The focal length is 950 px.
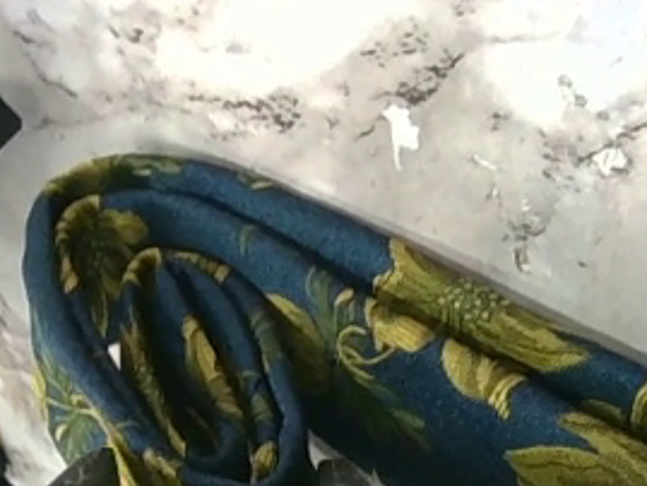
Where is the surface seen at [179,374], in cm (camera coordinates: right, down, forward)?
(-2.7, 2.4, 17.1)

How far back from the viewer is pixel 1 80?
0.245 m

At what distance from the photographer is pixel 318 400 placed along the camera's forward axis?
0.161 metres

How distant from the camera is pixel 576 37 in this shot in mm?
124

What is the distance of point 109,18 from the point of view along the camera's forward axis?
0.656 feet

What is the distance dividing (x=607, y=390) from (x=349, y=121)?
0.060m

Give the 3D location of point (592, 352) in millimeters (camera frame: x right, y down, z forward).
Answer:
(36, 15, 128)

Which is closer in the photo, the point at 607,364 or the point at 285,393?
the point at 607,364

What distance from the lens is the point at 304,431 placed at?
0.155 m

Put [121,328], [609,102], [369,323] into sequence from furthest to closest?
[121,328] > [369,323] > [609,102]

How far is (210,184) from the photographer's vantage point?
0.177 metres

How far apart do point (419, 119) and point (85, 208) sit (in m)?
0.074

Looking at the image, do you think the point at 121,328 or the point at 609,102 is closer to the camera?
the point at 609,102

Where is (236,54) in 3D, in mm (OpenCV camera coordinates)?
(-16, -33, 173)

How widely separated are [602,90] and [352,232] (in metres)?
0.047

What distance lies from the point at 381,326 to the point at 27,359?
167 mm

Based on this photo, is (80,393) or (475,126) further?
(80,393)

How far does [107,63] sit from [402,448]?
0.109m

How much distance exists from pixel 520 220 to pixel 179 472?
6.6 cm

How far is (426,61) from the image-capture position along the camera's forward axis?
14.2cm

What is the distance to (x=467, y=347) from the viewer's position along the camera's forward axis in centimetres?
14.0

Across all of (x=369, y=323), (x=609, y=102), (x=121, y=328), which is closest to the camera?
(x=609, y=102)

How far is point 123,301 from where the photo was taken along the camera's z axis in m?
0.180
